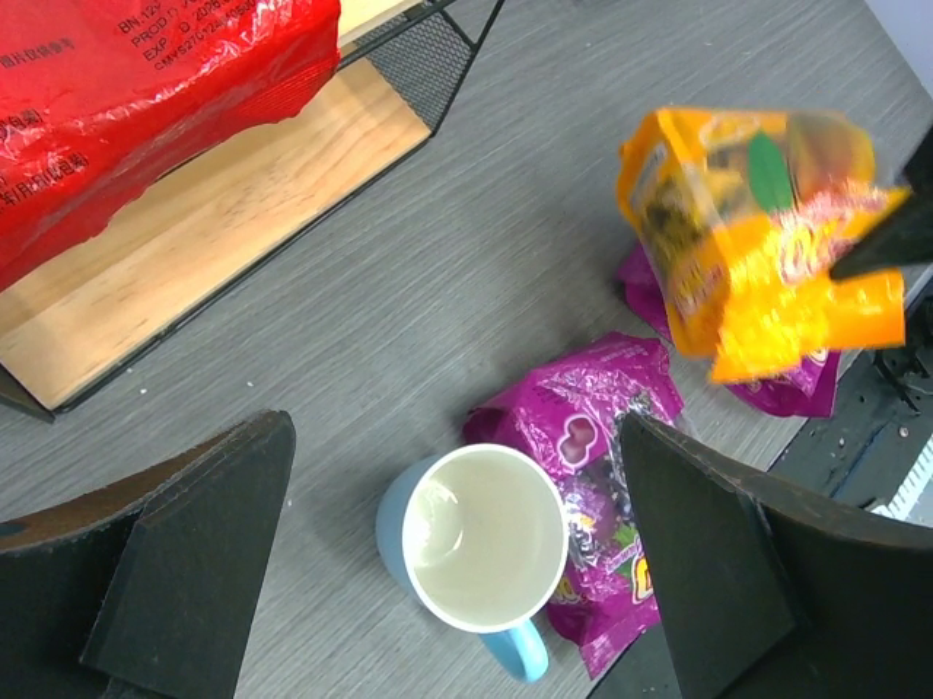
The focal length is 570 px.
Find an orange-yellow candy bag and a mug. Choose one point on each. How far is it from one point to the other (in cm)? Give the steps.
Orange-yellow candy bag: at (744, 203), depth ≈ 29.6 cm
Mug: at (471, 523), depth ≈ 33.5 cm
Offset across the image ≈ 22.8 cm
Depth offset = 33.5 − 29.6 = 3.9 cm
Distance = √(offset across the image² + depth offset²) = √(22.8² + 3.9²) = 23.1 cm
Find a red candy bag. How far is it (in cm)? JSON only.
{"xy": [118, 88], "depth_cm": 12.7}
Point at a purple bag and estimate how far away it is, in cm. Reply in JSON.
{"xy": [802, 392], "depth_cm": 42.0}
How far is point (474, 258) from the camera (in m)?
0.406
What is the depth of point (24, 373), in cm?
28.4
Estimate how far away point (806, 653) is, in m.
0.071
